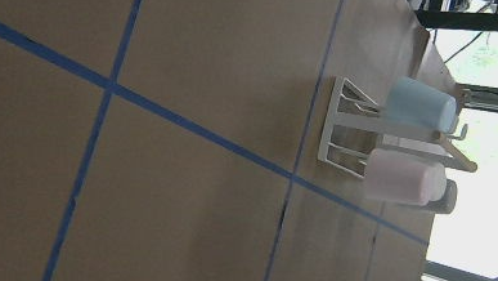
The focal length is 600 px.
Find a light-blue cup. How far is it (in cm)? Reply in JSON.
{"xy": [413, 102], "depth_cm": 87.6}
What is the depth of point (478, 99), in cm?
150.2
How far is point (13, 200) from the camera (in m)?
0.47
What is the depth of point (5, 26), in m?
0.45
